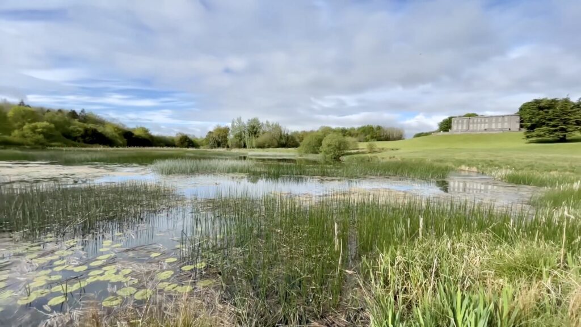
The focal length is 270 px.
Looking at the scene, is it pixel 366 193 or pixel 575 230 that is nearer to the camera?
pixel 575 230

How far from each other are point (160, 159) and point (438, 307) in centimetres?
2462

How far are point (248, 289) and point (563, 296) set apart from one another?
10.0ft

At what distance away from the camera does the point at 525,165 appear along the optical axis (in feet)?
59.0

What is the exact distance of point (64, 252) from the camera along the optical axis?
4176 millimetres

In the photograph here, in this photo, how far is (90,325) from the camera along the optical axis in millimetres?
2357

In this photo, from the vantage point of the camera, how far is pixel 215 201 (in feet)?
25.0

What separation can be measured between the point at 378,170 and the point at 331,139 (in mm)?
14172

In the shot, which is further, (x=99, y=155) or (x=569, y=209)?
(x=99, y=155)

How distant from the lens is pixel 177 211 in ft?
22.5

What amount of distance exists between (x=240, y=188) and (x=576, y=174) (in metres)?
16.3

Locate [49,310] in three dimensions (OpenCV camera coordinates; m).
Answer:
(-2.50, 1.52, 2.78)

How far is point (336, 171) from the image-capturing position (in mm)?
16406

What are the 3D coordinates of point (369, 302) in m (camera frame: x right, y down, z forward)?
(0.76, 1.34, 2.58)

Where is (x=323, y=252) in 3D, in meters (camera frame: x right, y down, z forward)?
(0.47, 1.29, 3.87)

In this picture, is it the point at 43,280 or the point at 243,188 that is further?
the point at 243,188

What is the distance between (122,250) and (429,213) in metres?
5.61

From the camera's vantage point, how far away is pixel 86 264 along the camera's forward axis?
382 centimetres

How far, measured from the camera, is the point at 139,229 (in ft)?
18.1

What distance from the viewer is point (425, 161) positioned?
844 inches

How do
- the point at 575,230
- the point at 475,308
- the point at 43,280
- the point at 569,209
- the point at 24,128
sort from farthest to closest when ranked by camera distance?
the point at 24,128, the point at 569,209, the point at 575,230, the point at 43,280, the point at 475,308

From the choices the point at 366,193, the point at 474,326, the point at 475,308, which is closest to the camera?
the point at 474,326

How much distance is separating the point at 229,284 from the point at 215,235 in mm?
1643
